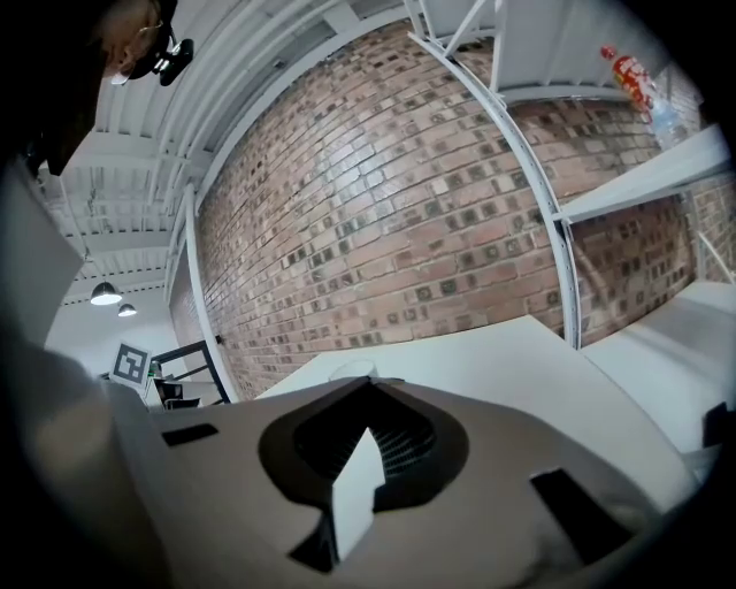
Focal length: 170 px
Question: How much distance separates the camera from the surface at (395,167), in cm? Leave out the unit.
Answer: 50.8

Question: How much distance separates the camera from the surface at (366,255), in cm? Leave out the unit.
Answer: 60.0

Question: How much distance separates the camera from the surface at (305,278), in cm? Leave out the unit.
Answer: 73.8

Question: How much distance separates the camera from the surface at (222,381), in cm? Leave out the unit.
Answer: 138.6

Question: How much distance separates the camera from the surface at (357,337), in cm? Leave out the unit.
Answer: 66.7

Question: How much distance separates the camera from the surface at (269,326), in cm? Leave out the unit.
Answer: 91.5

